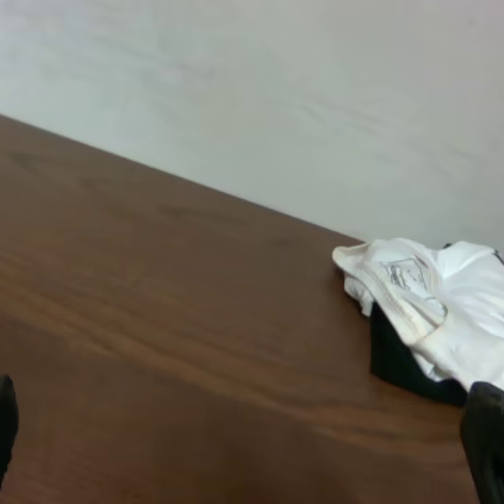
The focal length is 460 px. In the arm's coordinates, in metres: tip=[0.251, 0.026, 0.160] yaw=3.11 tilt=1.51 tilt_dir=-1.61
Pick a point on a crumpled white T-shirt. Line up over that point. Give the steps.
Crumpled white T-shirt: pixel (496, 329)
Going straight down, the gripper lands: below the picture
Gap right in the picture ≈ 0.256 m
Gap up in the picture ≈ 0.251 m
Picture right, in the arm's axes = (cos(yaw), sin(yaw)) = (cos(3.11), sin(3.11)) = (-1.000, 0.032)
Picture up, in the arm's axes = (-sin(yaw), cos(yaw)) = (-0.032, -1.000)
Move = gap right * picture right + gap up * picture up = 0.256 * (-1.000, 0.032) + 0.251 * (-0.032, -1.000) = (-0.264, -0.243) m
New position = tip + move = (0.251, 0.026) + (-0.264, -0.243) = (-0.013, -0.217) m
Distance to move = sqrt((-0.264)^2 + (-0.243)^2) = 0.359 m
Lined up before the move (within 0.02 m)? 0.359 >= 0.02, so no
